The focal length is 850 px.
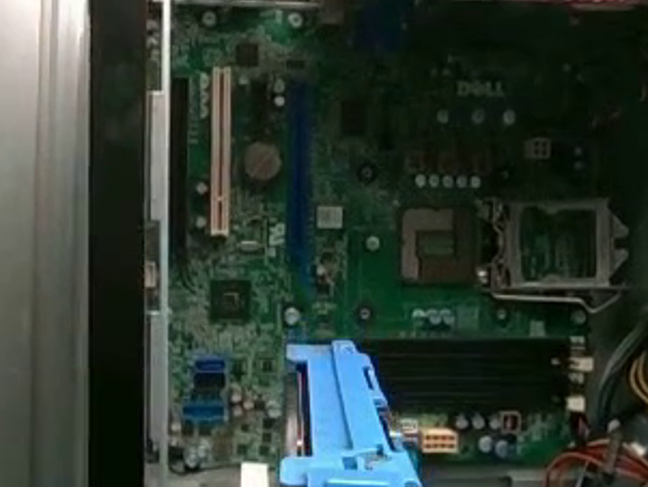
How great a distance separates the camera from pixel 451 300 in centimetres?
46.2

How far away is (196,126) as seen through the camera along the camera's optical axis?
1.437ft

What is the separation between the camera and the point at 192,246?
440 millimetres

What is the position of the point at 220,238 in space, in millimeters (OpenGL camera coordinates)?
(-54, 3, -442)

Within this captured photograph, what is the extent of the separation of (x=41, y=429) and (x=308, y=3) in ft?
0.876

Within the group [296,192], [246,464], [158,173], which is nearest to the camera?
[158,173]

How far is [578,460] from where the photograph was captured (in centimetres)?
46.9

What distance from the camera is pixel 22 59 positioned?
0.444 meters

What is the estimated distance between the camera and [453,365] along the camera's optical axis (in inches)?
18.05

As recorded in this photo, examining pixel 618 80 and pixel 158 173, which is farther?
pixel 618 80

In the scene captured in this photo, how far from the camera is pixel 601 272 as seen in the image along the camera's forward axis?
17.65 inches

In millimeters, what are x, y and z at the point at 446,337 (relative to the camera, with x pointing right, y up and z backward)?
(65, -50, -462)

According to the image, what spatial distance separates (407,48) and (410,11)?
0.083 ft

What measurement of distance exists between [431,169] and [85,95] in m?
0.189

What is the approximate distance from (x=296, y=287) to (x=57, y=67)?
0.173 m

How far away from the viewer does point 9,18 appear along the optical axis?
442 millimetres

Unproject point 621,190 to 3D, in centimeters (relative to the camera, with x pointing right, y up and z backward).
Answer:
(15.5, 2.8, -45.3)

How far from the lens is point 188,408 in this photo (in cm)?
44.2

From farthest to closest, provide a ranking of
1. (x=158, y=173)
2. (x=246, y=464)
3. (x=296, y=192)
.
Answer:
1. (x=296, y=192)
2. (x=246, y=464)
3. (x=158, y=173)

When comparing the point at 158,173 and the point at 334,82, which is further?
the point at 334,82

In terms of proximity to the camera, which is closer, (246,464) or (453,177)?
(246,464)

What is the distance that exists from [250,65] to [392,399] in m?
0.191

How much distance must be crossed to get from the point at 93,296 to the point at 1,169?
193 millimetres
